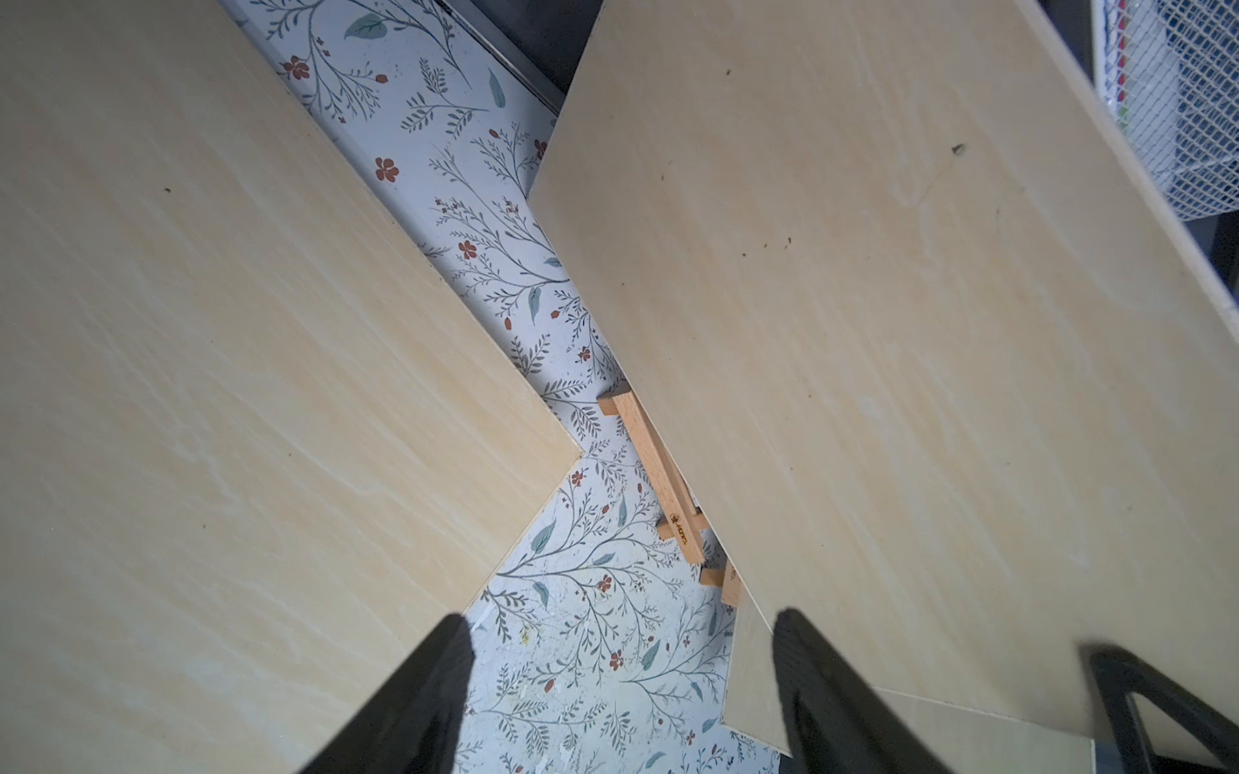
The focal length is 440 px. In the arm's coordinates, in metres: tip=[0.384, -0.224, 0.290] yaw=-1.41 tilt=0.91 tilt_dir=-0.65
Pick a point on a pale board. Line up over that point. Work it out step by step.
Pale board: pixel (910, 304)
Spot straight below the gripper: (362, 510)
Error right in the image ≈ 0.147 m
Error up in the image ≈ 0.092 m
Image right, in the arm's axes = (cos(yaw), sin(yaw)) = (cos(-1.41), sin(-1.41)) = (0.160, -0.987)
Image up, in the arm's axes = (-sin(yaw), cos(yaw)) = (0.987, 0.160)
Move = error right · image right + error up · image up = 0.147 · (0.160, -0.987) + 0.092 · (0.987, 0.160) = (0.114, -0.130) m
Goal = tip + move = (0.384, -0.224) + (0.114, -0.130) = (0.498, -0.354) m
Distance to move = √(0.114² + (-0.130)²) = 0.173 m
Already lined up (within 0.02 m)? 0.173 ≥ 0.02, so no
